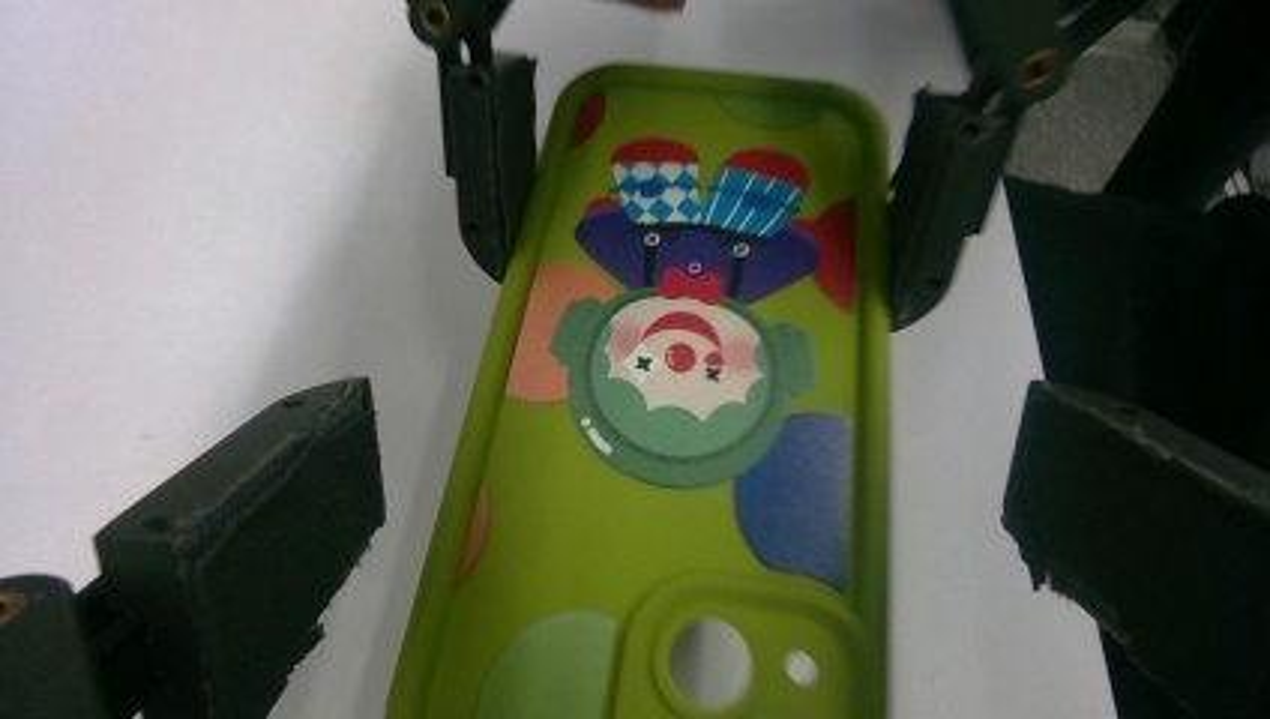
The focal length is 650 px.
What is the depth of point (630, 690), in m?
0.093
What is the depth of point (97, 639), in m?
0.052
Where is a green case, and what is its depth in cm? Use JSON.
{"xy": [660, 549], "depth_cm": 10.2}
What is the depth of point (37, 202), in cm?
20.5
